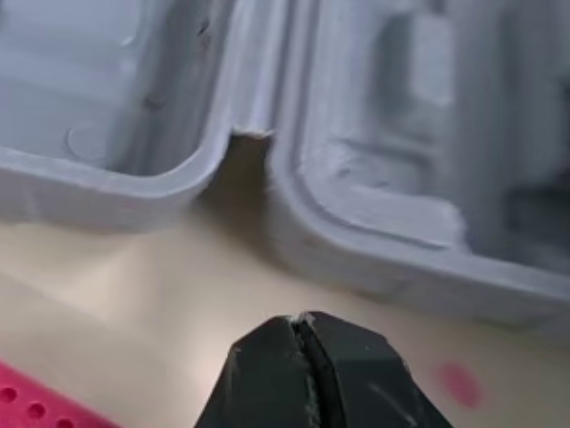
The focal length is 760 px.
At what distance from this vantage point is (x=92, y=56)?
141mm

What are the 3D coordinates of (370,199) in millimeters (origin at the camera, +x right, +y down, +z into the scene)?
(14, -2, 124)

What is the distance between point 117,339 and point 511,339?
68mm

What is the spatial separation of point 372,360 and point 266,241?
59mm

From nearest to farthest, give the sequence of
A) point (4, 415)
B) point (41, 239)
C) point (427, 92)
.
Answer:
point (4, 415) < point (41, 239) < point (427, 92)

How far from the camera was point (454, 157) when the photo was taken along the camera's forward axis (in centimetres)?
14.3

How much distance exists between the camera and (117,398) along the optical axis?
113 millimetres

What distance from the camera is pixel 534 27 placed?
165 mm

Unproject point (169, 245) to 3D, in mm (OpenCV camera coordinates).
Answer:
(-19, 5, 127)

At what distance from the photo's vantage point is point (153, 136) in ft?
0.448

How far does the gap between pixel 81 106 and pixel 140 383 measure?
0.052 m

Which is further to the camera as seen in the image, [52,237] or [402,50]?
[402,50]

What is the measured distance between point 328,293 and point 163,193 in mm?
35

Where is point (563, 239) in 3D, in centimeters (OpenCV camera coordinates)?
(5.0, 0.5, 13.8)

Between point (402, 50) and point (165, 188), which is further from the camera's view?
point (402, 50)

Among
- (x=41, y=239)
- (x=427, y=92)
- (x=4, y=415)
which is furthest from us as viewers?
(x=427, y=92)

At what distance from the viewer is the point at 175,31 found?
0.486 ft

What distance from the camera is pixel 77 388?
11.2cm

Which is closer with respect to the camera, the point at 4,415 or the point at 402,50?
the point at 4,415

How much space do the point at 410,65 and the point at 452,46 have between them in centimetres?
1.4

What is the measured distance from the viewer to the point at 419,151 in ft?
0.459

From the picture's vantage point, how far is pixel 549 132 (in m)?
0.151
